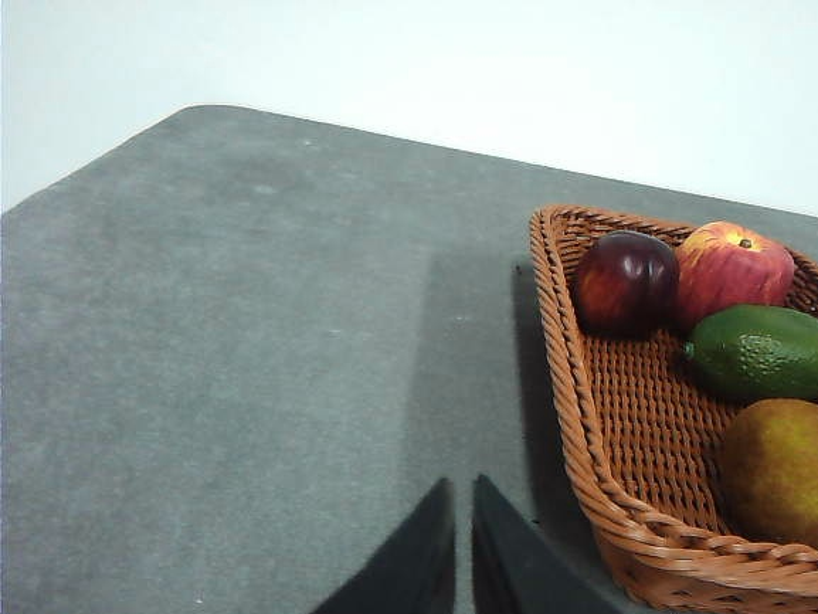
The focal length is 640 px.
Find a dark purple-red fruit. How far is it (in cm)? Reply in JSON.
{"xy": [627, 280], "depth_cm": 36.6}
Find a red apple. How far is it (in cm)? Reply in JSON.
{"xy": [732, 274], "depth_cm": 37.1}
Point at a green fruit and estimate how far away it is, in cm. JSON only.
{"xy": [762, 352], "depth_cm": 33.3}
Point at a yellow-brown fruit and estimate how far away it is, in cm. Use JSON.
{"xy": [801, 475], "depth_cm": 25.2}
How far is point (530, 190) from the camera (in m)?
0.631
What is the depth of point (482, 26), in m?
0.630
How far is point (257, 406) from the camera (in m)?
0.299
